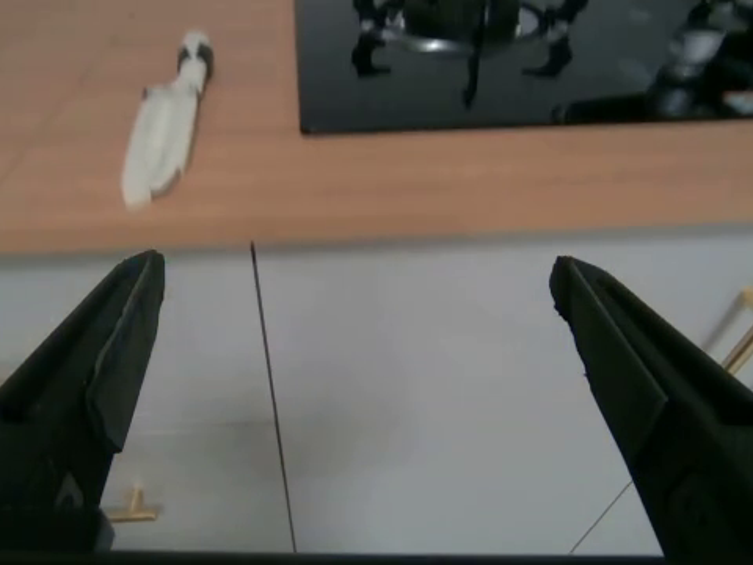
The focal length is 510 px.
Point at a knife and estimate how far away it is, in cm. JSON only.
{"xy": [165, 129], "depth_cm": 32.1}
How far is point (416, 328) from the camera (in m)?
0.366
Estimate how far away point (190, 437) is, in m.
0.471
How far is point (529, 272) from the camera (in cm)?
32.7
